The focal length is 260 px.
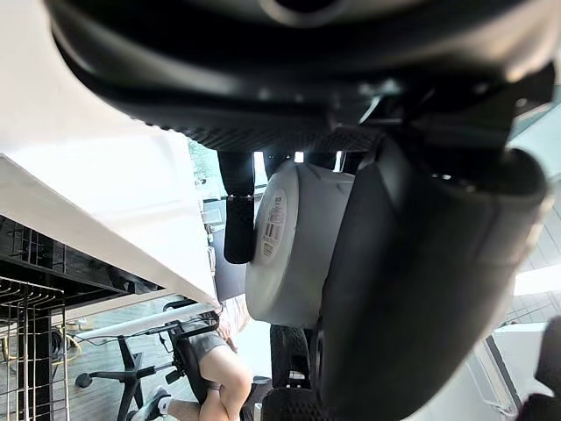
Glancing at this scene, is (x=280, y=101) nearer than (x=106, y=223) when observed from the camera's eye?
Yes

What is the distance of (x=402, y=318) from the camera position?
5.1 cm

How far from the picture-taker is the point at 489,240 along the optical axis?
1.68 inches

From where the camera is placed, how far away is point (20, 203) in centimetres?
14.9

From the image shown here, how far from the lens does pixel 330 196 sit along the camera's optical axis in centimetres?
9.3

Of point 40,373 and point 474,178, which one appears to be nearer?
point 474,178

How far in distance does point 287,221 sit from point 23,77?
0.617 feet

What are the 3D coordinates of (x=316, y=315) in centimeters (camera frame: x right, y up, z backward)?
(0.8, -3.3, -9.5)

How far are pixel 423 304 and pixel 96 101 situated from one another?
32.5 centimetres

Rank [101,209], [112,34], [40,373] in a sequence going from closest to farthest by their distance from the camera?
[112,34] < [101,209] < [40,373]

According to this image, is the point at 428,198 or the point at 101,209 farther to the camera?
the point at 101,209

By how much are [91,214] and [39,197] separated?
0.130 feet

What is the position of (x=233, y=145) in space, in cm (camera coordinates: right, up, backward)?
(-1.8, 2.3, -7.6)

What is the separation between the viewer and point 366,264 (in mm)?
53

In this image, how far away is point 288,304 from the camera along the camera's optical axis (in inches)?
3.68

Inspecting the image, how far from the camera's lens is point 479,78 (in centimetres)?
4.2

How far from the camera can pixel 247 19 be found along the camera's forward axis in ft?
0.12

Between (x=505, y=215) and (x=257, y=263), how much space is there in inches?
3.64

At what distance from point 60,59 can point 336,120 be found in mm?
262

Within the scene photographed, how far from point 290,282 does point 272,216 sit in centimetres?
3.0

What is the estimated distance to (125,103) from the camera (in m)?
0.05

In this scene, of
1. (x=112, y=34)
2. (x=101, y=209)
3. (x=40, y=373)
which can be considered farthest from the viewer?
(x=40, y=373)

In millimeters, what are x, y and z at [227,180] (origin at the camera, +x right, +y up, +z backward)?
(-32, 21, -124)
